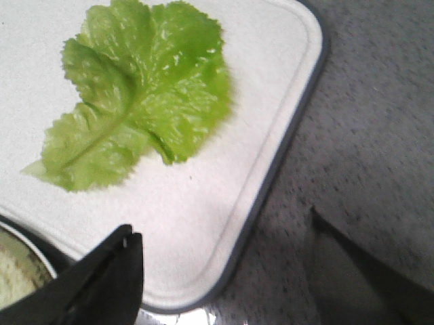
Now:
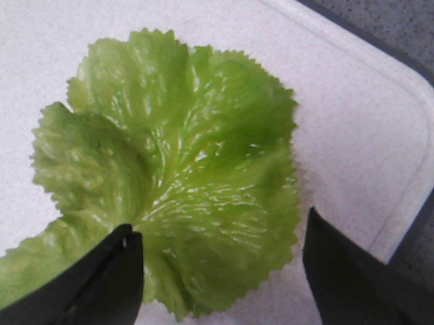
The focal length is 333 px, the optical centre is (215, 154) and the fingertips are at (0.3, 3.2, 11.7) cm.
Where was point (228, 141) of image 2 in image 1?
[181, 55]
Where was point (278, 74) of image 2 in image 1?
[207, 12]
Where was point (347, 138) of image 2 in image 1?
[257, 45]
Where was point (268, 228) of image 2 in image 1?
[212, 100]
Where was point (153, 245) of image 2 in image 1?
[142, 124]
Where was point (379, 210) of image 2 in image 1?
[282, 83]
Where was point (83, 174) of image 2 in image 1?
[93, 74]
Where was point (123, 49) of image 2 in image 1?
[107, 9]
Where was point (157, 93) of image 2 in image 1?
[132, 32]
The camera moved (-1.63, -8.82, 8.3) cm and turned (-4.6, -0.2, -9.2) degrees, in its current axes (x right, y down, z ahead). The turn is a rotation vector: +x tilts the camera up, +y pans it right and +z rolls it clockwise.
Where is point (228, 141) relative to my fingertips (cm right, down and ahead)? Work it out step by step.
In image 1: (181, 55)
Lens distortion: small
With the camera's turn undone = (181, 55) rotated by (4.6, 0.2, 9.2) degrees = (200, 21)
Parallax in y = 21 - 141 = -120 px
Pixels from centre = 21 - 154 = -133 px
Depth = (focal length · move down - pixels from centre · move ahead) / parallax = (333 · (-8.82) - (-133) · 8.3) / (-120) = (-2937.06 - (-1103.9)) / (-120) = -1833.16 / (-120) = 15.3 cm
Right of the camera = (x - centre x) · depth / focal length = (228 - 215) · 15.3 / 333 = 0.6 cm
Down from the camera = (y - centre y) · depth / focal length = (141 - 154) · 15.3 / 333 = -0.6 cm
From the fingertips = (right, down, depth) - fingertips = (0.6, -0.6, 15.3) - (0.3, 3.2, 11.7) = (0.3, -3.8, 3.6) cm
Would closing now pinch that exact spot? no
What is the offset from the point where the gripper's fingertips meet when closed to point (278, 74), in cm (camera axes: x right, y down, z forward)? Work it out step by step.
In image 1: (207, 12)
Lens distortion: small
With the camera's turn undone = (207, 12) rotated by (4.6, 0.2, 9.2) degrees = (234, -20)
Parallax in y = -20 - 74 = -94 px
Pixels from centre = -20 - 154 = -174 px
Depth = (focal length · move down - pixels from centre · move ahead) / parallax = (333 · (-8.82) - (-174) · 8.3) / (-94) = (-2937.06 - (-1444.2)) / (-94) = -1492.86 / (-94) = 15.9 cm
Right of the camera = (x - centre x) · depth / focal length = (278 - 215) · 15.9 / 333 = 3.0 cm
Down from the camera = (y - centre y) · depth / focal length = (74 - 154) · 15.9 / 333 = -3.8 cm
From the fingertips = (right, down, depth) - fingertips = (3.0, -3.8, 15.9) - (0.3, 3.2, 11.7) = (2.7, -7.0, 4.2) cm
Would closing now pinch that exact spot? no
